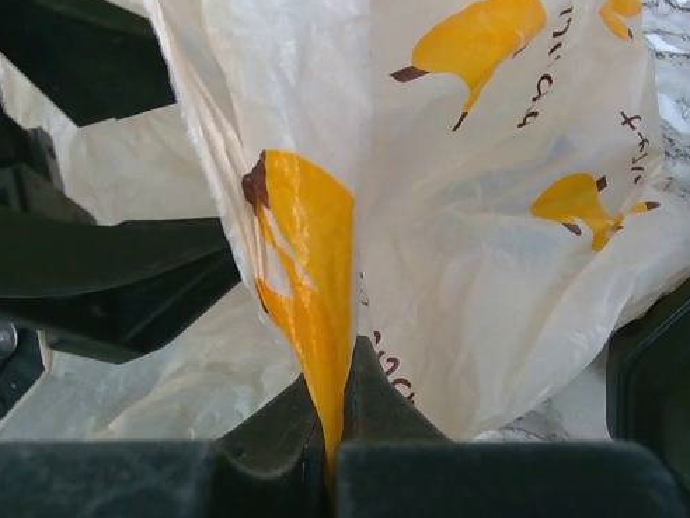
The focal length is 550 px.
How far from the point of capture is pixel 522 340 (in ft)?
0.701

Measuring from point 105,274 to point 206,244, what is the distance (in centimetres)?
3.5

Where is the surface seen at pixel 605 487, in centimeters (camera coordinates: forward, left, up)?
(3.1, -1.5, -1.3)

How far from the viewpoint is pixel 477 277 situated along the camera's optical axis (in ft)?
0.714

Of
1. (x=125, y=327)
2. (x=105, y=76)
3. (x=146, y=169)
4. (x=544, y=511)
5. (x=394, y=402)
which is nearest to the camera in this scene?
(x=544, y=511)

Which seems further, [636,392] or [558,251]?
[558,251]

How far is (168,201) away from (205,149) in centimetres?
19.6

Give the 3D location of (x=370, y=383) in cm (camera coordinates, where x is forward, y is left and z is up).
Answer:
(10.5, -0.5, -2.4)

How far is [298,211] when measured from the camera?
0.335 feet

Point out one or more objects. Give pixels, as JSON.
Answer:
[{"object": "bag", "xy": [480, 188]}]

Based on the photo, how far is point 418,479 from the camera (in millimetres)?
32

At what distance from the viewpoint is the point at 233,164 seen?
110mm

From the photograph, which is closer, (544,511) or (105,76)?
(544,511)

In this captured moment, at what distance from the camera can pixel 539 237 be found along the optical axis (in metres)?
0.222

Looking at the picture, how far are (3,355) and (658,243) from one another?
0.420 metres

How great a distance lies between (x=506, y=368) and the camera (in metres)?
0.211

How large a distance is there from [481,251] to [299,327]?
0.139 m

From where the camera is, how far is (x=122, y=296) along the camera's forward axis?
0.183 m
